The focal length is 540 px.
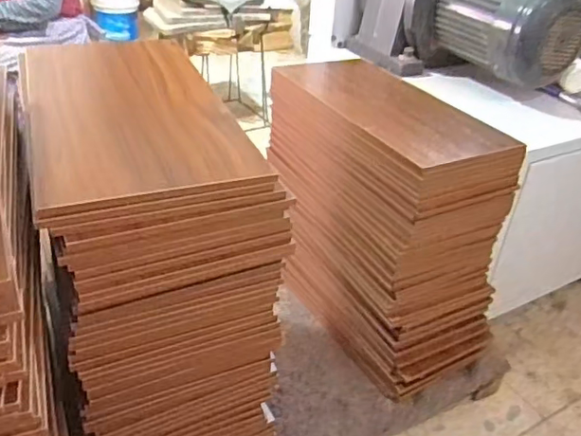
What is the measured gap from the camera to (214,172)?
0.586 meters

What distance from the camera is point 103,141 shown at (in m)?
0.636

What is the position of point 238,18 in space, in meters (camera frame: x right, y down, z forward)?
(-0.211, -0.811, 2.212)

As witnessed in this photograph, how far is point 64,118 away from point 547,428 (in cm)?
119.4

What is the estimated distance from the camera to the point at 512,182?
3.230 ft

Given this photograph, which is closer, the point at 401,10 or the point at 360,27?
the point at 401,10

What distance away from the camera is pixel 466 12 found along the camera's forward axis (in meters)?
1.159

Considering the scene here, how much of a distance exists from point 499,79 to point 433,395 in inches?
27.81

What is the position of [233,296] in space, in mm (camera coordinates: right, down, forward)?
(-69, 95, 662)

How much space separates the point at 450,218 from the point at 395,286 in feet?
0.501

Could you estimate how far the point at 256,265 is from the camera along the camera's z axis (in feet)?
2.105

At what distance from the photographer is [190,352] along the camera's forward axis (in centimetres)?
67.4

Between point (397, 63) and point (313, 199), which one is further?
point (397, 63)

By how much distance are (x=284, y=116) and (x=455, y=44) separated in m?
0.419

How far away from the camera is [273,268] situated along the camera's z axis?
0.662 m

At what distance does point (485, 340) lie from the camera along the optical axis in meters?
1.140

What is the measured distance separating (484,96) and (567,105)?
7.00 inches

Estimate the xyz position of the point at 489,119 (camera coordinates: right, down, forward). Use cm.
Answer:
(45.8, -22.6, 123.4)

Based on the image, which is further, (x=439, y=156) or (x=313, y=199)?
(x=313, y=199)

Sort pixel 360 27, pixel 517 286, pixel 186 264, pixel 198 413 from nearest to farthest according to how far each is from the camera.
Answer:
pixel 186 264 < pixel 198 413 < pixel 360 27 < pixel 517 286

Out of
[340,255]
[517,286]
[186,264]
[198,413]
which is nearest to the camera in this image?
[186,264]

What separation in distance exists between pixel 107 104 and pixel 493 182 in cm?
65.4

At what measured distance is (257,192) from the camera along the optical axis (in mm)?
591
